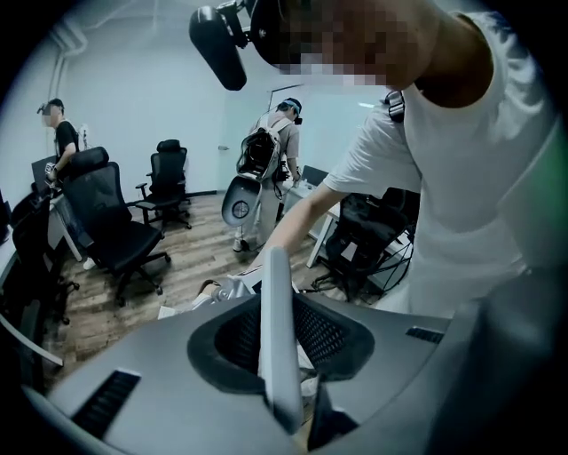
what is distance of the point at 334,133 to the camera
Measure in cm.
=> 154.0 centimetres
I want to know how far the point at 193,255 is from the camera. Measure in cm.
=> 132.1 centimetres
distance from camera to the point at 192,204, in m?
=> 2.199 metres
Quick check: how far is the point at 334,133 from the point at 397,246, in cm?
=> 158.7 centimetres
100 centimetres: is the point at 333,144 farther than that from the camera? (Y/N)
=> Y
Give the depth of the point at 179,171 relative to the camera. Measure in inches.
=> 64.3 inches
